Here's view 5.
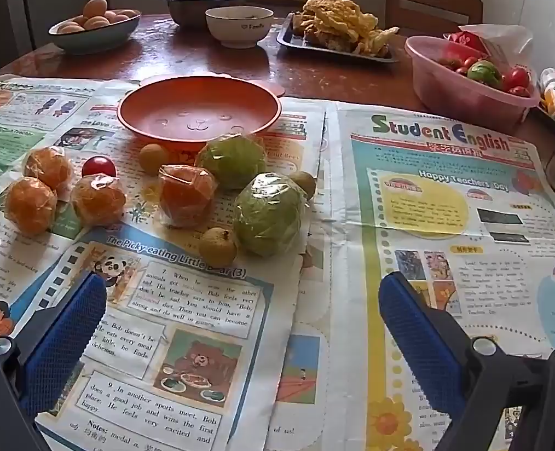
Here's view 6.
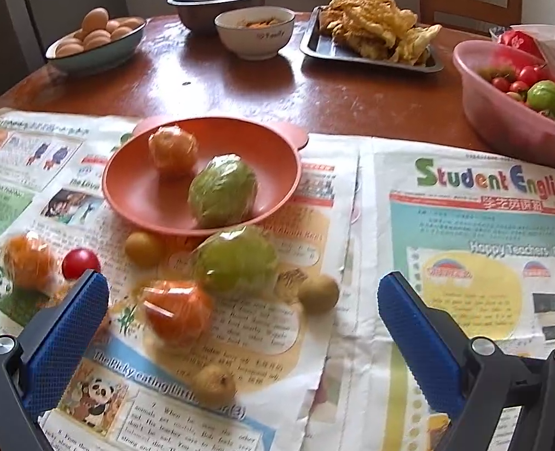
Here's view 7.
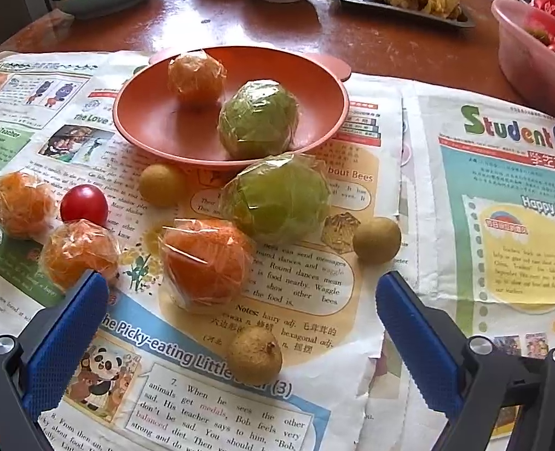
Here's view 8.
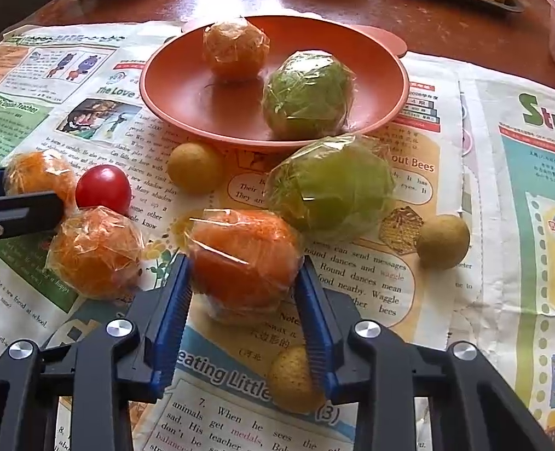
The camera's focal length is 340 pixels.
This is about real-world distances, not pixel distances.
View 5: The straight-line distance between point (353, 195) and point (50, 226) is 9.4 inches.
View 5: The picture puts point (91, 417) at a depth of 5.2 inches.
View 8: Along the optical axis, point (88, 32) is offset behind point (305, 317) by 6.5 inches.
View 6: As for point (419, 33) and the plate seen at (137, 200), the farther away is point (419, 33).
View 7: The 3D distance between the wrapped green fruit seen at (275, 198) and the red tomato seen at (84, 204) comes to 4.0 inches.
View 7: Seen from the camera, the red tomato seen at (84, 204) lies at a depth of 6.2 inches.
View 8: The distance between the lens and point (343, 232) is 4.9 inches.
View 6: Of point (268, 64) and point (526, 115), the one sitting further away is point (268, 64).
